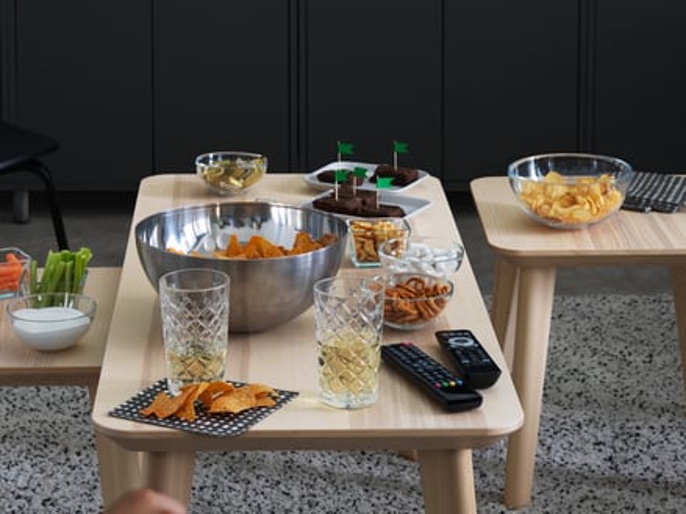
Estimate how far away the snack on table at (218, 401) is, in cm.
237.1
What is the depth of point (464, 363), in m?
2.52
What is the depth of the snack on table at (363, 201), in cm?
323.0
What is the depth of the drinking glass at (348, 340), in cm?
240.0
